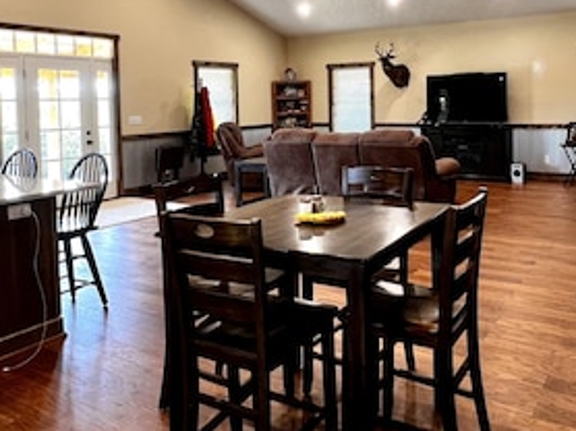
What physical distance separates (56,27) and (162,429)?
20.0 ft

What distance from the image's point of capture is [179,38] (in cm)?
900

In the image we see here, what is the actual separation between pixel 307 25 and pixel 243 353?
924 cm

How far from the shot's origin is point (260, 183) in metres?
9.42

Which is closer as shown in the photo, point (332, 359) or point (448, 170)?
point (332, 359)

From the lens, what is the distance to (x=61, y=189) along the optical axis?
3659mm

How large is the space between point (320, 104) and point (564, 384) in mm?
8837

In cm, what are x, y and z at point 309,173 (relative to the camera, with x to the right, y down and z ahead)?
(27, -51, 664)

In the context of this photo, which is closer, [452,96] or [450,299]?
[450,299]

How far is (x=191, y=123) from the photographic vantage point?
9346mm

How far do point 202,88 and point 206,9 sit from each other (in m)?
1.33

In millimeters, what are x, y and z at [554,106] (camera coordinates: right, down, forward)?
(4194, -1712, 8737)

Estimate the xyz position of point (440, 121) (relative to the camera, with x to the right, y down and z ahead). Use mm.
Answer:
(2559, -1594, 9521)

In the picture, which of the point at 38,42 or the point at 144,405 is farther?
the point at 38,42

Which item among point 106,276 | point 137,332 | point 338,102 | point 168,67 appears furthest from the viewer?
point 338,102

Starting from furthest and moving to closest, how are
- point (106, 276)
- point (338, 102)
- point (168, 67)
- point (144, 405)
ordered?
point (338, 102), point (168, 67), point (106, 276), point (144, 405)

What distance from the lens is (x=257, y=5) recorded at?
32.2 feet

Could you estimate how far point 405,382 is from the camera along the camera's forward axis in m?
3.07

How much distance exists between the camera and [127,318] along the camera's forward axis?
414 cm

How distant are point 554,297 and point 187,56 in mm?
6902

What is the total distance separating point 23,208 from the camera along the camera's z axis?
354cm

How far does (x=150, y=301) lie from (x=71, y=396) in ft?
4.27

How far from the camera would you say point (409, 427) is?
223 centimetres
